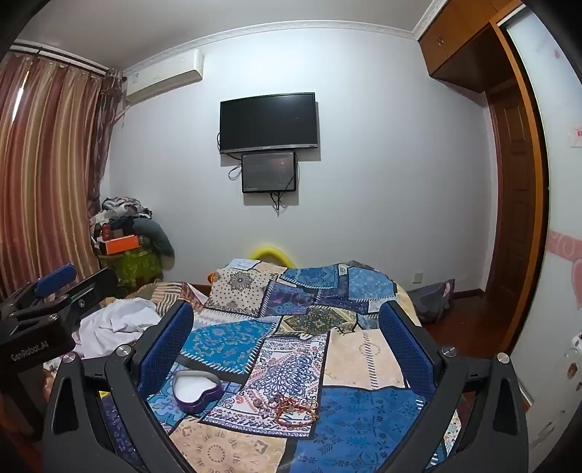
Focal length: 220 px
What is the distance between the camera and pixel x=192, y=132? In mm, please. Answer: Around 1616 mm
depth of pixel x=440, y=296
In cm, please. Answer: Around 137.0 cm
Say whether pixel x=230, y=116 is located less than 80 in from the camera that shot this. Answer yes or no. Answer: Yes
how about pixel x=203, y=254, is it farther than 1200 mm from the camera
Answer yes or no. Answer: Yes
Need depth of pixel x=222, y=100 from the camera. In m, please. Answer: Around 1.533 m
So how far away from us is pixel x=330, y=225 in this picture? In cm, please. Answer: Around 165.5 cm
